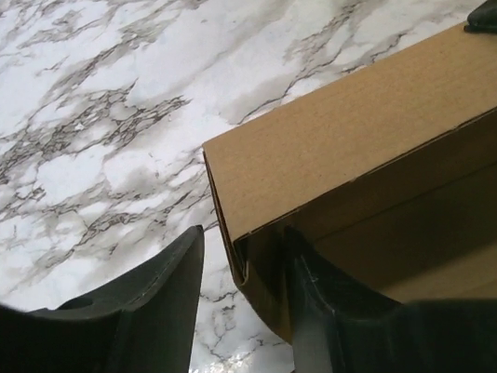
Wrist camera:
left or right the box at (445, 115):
right
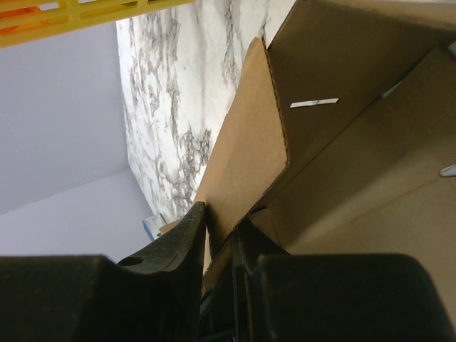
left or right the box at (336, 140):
right
